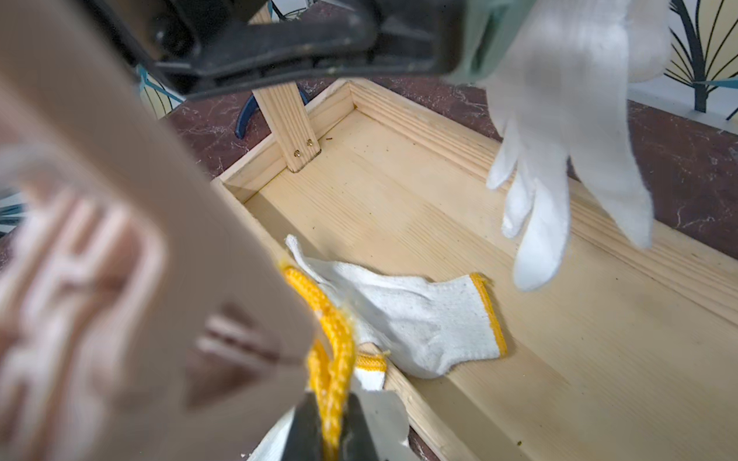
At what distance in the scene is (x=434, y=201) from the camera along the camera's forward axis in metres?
0.445

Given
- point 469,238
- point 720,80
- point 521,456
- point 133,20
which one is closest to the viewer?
point 133,20

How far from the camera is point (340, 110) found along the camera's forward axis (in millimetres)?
525

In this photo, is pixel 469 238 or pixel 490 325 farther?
pixel 469 238

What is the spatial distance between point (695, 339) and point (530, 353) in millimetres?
118

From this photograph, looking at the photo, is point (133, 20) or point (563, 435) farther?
point (563, 435)

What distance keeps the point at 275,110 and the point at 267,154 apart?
64 mm

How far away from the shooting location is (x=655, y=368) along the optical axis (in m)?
0.333

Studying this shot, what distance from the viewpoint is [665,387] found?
1.071ft

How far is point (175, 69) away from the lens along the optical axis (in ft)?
0.305

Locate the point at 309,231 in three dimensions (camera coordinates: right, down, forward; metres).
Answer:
(-0.072, 0.000, 0.452)

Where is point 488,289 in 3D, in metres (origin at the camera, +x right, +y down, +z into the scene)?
(0.107, 0.048, 0.385)

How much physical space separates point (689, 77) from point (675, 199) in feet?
0.508

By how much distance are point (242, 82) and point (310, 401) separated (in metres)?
0.072

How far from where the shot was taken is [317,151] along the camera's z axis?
50.8 cm

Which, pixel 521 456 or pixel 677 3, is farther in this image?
pixel 677 3

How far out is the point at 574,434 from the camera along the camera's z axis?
12.59 inches

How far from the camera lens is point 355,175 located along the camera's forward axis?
1.586ft

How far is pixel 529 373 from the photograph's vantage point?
0.344 meters

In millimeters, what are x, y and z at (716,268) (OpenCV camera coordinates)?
(248, 23, 319)

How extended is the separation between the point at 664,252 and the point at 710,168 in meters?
0.150

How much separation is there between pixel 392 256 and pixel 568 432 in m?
0.191

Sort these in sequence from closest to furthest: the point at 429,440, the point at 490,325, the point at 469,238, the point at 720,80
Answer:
the point at 429,440
the point at 490,325
the point at 469,238
the point at 720,80
